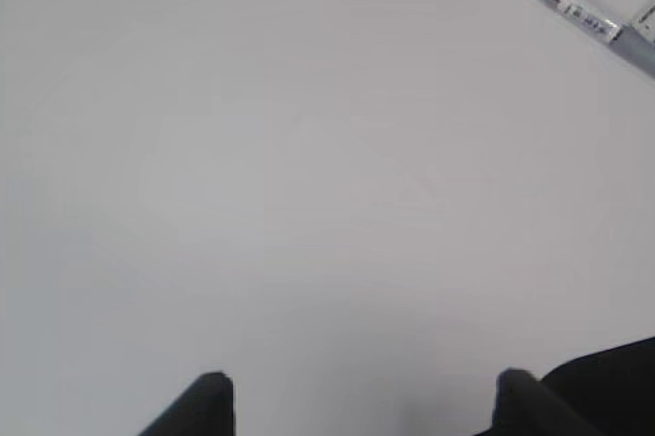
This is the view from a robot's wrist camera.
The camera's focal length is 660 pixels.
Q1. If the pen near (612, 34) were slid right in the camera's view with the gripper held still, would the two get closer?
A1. no

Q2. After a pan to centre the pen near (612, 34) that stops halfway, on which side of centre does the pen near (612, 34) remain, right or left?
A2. right

